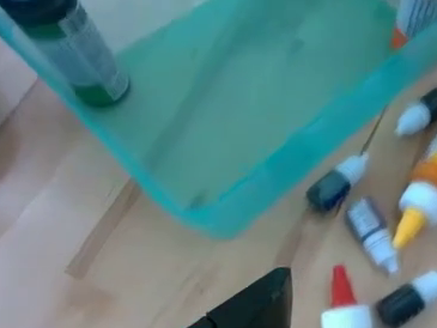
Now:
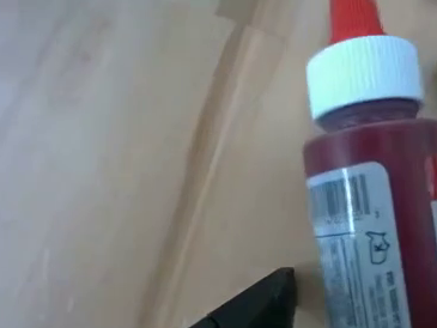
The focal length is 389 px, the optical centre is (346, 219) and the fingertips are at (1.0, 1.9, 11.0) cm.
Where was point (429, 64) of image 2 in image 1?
[373, 311]
